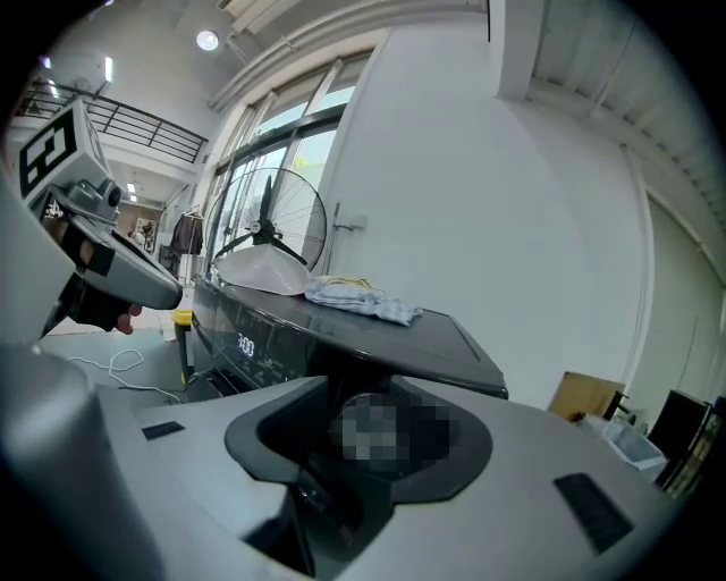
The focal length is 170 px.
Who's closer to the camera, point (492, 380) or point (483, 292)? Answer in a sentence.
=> That's point (492, 380).
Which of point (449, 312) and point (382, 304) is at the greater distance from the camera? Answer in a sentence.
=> I think point (449, 312).
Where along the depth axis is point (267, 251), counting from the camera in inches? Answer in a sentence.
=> The camera is 11.9in from point (267, 251).
